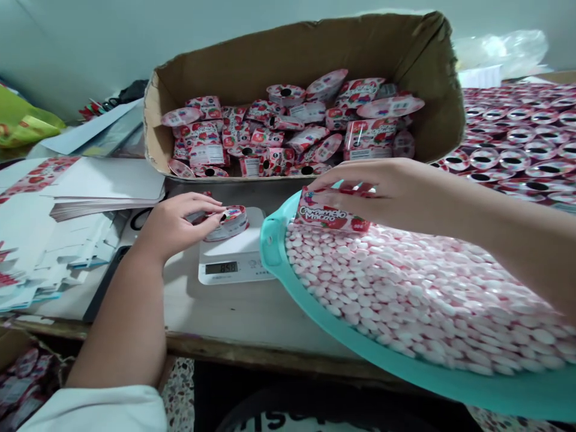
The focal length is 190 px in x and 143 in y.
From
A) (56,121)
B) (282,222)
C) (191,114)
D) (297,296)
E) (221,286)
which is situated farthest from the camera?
(56,121)

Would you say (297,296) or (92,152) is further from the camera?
(92,152)

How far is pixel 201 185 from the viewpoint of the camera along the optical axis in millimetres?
462

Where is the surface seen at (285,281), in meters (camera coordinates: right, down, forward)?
(-0.004, 0.092, 0.206)

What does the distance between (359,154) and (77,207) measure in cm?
57.1

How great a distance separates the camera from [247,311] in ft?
0.897

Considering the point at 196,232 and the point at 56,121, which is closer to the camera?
the point at 196,232

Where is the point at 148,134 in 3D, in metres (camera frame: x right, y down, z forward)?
(-0.279, -0.220, 0.323)

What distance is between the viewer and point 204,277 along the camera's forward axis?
27.9cm

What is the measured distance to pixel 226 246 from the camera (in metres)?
0.304

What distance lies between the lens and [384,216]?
0.602 feet

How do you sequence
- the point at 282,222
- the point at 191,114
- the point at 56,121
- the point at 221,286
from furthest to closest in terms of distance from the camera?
the point at 56,121 → the point at 191,114 → the point at 221,286 → the point at 282,222

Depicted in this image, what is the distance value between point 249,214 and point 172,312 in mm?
247

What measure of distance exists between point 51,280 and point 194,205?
0.972ft

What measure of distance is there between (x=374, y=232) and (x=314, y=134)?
27.2 cm

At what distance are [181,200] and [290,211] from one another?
0.504 ft

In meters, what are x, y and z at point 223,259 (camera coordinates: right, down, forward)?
(-0.108, 0.098, 0.303)

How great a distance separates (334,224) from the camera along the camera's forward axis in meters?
0.249

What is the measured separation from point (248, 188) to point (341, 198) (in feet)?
1.005

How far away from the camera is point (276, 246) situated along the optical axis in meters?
0.236

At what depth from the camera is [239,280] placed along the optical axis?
0.284 metres

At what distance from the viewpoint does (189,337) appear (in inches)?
9.22

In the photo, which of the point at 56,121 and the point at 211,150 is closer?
the point at 211,150
